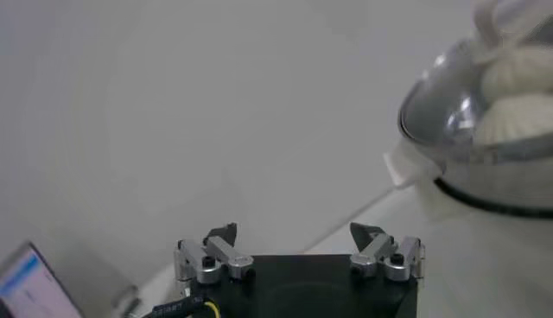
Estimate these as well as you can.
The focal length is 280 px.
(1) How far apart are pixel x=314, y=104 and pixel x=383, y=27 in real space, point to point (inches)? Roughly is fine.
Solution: 7 inches
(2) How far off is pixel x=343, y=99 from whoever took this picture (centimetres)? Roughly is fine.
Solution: 57 centimetres
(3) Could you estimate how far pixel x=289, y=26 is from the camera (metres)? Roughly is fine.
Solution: 0.53 metres
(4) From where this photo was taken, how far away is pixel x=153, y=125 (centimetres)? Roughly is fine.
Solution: 61 centimetres
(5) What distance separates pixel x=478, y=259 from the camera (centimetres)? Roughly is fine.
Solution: 37 centimetres
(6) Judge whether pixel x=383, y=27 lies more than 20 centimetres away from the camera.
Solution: yes
